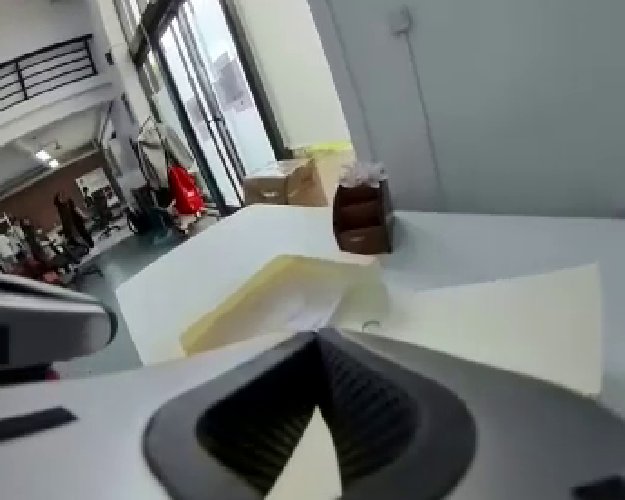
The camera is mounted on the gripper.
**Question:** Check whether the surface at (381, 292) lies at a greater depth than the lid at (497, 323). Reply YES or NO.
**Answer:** YES

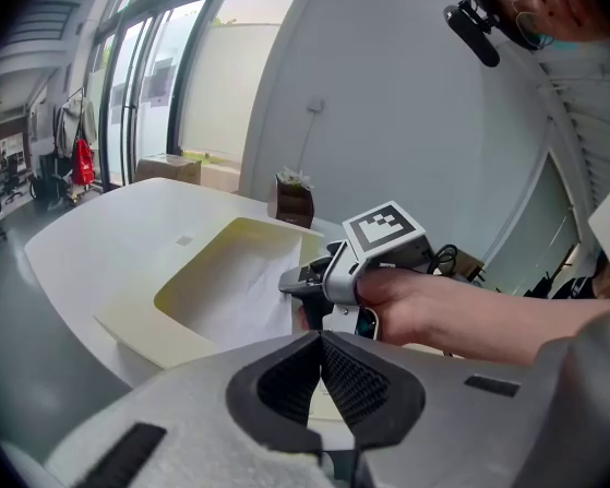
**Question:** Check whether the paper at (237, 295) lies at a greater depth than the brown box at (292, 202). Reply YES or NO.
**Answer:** NO

